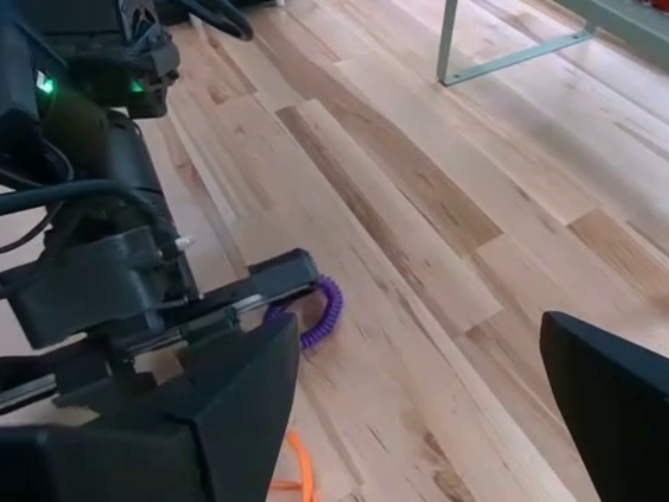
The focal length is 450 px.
Q1. ok so pixel (27, 75) and pixel (510, 218), which one is further away from the camera in this shot
Use a full sentence.
A1. Comparing how far pixel (27, 75) and pixel (510, 218) are from the camera, the farther is pixel (510, 218).

Q2. ok so pixel (462, 472) and the purple coil near (322, 310), which one is further away from the camera in this shot
Use a full sentence.
A2. Comparing how far pixel (462, 472) and the purple coil near (322, 310) are from the camera, the farther is the purple coil near (322, 310).

Q3. ok so pixel (317, 377) and pixel (57, 148), which one is further away from the camera in this shot
Use a full sentence.
A3. Comparing how far pixel (317, 377) and pixel (57, 148) are from the camera, the farther is pixel (317, 377).

Q4. Depth estimate for pixel (141, 144), please. Use a full sentence.
A4. In this image, the depth of pixel (141, 144) is roughly 255 mm.

Q5. how far apart pixel (407, 371) and the purple coil near (322, 310)
Use a full sentence.
A5. The straight-line distance between pixel (407, 371) and the purple coil near (322, 310) is 69 mm.

